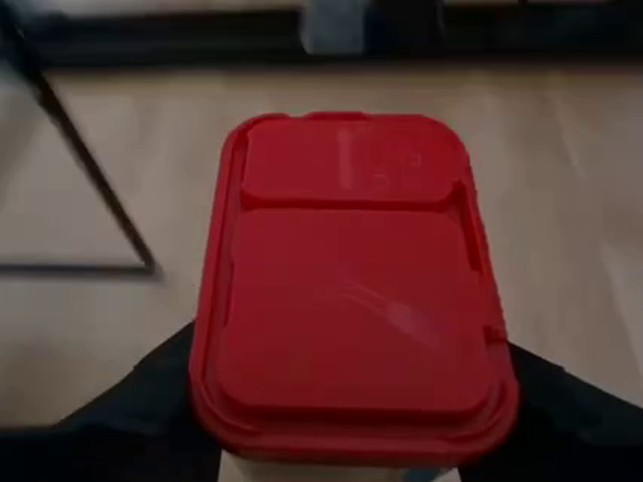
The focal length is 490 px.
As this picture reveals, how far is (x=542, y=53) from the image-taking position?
39.6 cm

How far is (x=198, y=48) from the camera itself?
1.350 feet

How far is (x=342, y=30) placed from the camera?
398 mm

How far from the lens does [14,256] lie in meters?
0.310

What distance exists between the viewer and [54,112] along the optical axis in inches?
7.73

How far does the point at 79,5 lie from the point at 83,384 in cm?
39.0

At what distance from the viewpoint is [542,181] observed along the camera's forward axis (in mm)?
329

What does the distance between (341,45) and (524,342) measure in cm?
26.3

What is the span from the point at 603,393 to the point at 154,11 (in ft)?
1.593

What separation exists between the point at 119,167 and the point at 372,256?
323 mm

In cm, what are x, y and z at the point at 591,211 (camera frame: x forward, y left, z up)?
(31.4, -16.8, 1.8)

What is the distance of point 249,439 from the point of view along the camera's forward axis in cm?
6.4

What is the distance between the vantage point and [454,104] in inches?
14.83

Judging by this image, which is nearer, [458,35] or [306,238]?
[306,238]

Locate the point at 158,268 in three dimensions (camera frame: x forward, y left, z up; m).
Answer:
(0.301, 0.103, -0.018)

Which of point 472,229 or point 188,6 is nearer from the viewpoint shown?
point 472,229

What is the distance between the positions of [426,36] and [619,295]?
0.784ft

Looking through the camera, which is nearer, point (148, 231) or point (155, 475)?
point (155, 475)

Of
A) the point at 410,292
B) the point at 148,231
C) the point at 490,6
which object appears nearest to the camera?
the point at 410,292

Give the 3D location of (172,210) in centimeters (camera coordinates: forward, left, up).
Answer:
(32.8, 10.2, 2.1)

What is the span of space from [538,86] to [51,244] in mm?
373

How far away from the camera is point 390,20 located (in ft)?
1.269

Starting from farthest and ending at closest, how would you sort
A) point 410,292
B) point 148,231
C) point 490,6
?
point 490,6, point 148,231, point 410,292
